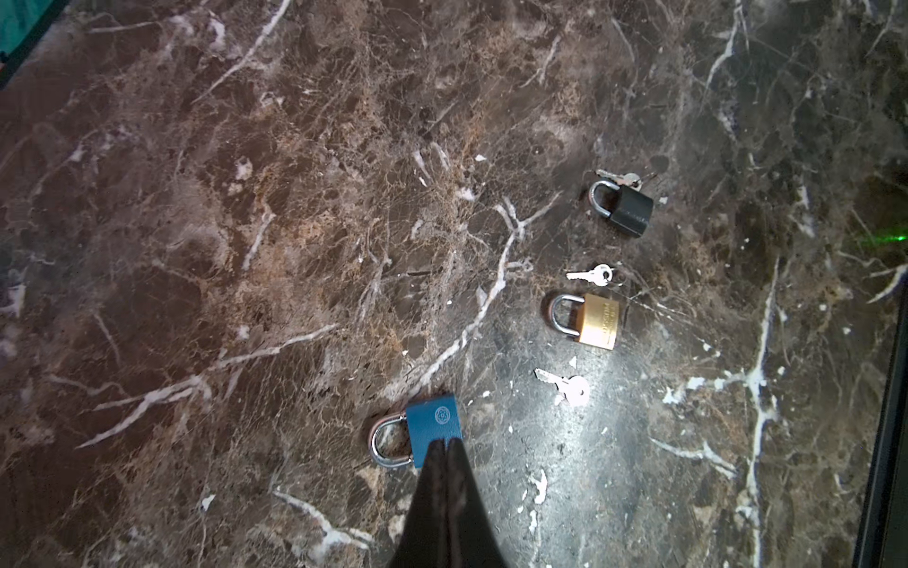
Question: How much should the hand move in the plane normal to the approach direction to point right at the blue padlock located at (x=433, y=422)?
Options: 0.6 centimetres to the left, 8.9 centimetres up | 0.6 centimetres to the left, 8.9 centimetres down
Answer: 0.6 centimetres to the left, 8.9 centimetres down

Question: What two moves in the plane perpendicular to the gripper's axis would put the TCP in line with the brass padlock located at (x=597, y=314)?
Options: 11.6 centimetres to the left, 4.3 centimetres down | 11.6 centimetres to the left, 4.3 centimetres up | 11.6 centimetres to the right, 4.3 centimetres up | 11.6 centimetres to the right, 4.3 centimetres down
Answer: 11.6 centimetres to the right, 4.3 centimetres down

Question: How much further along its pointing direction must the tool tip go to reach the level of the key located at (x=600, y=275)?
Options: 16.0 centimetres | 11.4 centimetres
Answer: 16.0 centimetres

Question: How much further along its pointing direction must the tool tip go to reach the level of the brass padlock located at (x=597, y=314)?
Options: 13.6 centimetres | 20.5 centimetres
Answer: 13.6 centimetres

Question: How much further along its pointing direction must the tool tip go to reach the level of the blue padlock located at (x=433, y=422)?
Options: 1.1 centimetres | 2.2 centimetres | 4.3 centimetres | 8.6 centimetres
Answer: 8.6 centimetres

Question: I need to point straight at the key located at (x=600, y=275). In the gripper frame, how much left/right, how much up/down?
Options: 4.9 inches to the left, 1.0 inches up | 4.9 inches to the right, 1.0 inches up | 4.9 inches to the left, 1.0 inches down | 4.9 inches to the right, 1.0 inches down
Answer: 4.9 inches to the right, 1.0 inches down

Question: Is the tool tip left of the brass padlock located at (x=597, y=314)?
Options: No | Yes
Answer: Yes

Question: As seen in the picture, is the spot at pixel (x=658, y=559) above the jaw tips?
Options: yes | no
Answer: no

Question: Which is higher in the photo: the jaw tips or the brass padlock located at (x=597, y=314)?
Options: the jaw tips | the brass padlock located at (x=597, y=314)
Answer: the brass padlock located at (x=597, y=314)

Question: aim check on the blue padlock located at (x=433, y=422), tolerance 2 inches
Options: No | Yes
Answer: No

